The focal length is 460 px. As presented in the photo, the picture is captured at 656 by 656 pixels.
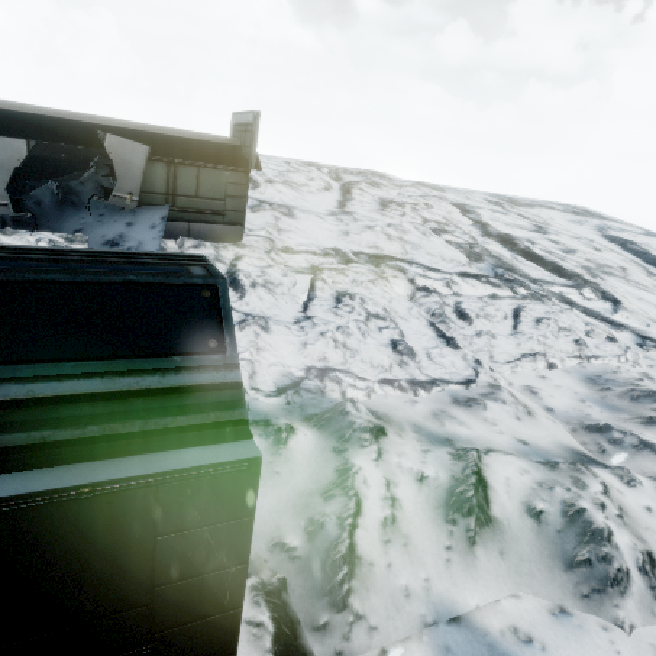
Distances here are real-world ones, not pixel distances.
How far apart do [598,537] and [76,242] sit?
43.9 ft

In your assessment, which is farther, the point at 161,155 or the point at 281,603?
the point at 161,155

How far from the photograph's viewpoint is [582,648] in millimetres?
5630

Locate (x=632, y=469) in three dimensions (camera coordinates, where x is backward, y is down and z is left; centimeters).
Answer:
(-911, 268, -576)

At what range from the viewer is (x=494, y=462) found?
25.5 ft

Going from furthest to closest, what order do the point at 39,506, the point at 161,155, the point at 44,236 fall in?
the point at 161,155 > the point at 44,236 > the point at 39,506

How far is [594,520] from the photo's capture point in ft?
22.8

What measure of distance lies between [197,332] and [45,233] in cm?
1186

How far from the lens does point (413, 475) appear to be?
7.12 metres

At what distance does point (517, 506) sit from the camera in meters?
7.17

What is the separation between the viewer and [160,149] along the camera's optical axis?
13812 mm

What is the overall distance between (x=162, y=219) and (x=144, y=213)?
653 millimetres

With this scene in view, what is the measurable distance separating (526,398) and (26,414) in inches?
409

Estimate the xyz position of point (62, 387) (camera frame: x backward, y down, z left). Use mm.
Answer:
(-2978, 385, 1733)

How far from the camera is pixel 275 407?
8438mm

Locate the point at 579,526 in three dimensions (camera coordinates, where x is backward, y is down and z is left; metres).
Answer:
(-6.91, 2.84, -3.61)

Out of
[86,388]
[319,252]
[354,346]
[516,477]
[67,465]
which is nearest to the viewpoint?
[67,465]

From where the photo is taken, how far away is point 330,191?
2620 cm

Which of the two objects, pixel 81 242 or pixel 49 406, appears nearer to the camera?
pixel 49 406

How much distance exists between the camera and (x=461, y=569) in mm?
6214

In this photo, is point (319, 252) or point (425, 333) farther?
point (319, 252)

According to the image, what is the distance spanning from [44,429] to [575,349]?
47.7ft

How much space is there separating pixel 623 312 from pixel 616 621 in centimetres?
1552
